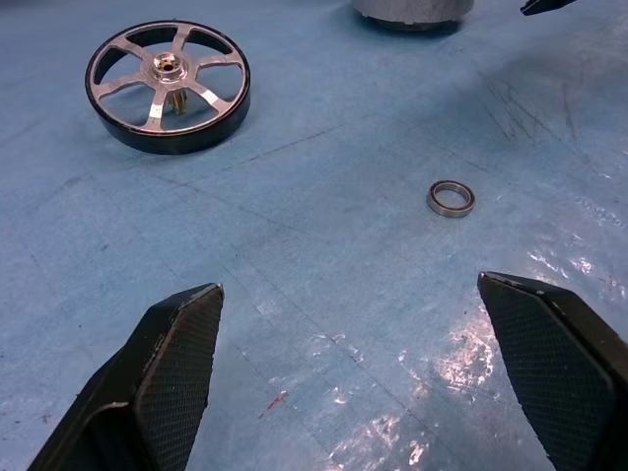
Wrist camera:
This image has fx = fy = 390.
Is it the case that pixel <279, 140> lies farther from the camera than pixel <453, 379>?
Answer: yes
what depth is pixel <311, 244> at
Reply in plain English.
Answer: In camera coordinates, pixel <311, 244> has a depth of 16.2 centimetres.
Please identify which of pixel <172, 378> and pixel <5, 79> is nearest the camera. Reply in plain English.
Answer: Of pixel <172, 378> and pixel <5, 79>, nearest the camera position is pixel <172, 378>.
